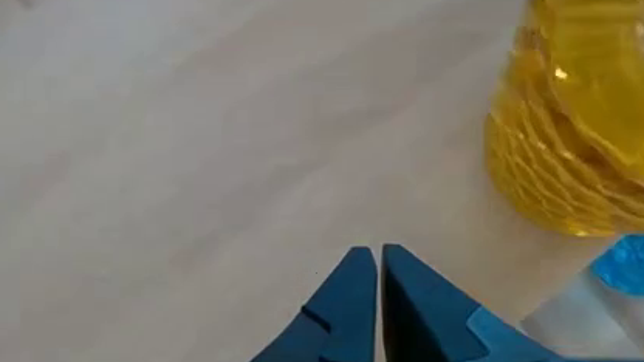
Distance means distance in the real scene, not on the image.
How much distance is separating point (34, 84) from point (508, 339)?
0.188 meters

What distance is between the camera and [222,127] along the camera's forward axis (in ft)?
0.580

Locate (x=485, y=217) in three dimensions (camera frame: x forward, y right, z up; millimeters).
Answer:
(160, 52, -12)

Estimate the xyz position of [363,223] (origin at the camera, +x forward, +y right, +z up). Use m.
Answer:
(0.165, 0.013, -0.014)

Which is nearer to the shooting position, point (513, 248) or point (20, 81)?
point (513, 248)

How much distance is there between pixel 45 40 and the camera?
190 millimetres

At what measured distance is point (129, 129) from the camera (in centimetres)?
18.0

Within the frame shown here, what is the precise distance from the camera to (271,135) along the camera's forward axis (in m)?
0.174

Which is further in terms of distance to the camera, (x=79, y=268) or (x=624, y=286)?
(x=624, y=286)

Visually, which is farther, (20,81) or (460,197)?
(20,81)

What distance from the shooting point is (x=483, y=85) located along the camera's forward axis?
0.170m

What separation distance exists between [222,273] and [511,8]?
134mm

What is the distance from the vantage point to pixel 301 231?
166 millimetres

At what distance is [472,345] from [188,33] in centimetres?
15.8

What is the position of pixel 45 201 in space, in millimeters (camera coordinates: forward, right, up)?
(178, -97, -7)

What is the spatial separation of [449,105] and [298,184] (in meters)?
0.058

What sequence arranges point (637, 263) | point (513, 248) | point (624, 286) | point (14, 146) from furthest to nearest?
point (624, 286) > point (637, 263) > point (14, 146) > point (513, 248)

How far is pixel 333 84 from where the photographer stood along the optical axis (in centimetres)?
17.6

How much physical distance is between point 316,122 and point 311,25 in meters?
0.037

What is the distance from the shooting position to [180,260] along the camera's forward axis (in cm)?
16.9

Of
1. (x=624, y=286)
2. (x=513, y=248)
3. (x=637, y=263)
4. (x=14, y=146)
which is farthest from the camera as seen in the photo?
(x=624, y=286)

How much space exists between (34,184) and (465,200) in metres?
0.150

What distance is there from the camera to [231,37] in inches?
7.22
